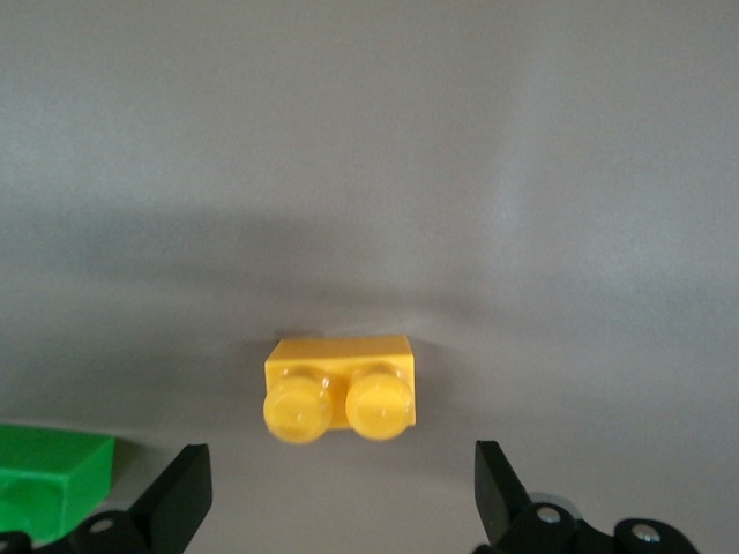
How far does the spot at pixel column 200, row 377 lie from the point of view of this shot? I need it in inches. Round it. 9 in
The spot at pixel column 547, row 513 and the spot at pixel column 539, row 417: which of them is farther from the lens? The spot at pixel column 539, row 417
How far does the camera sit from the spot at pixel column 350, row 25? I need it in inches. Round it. 8 in
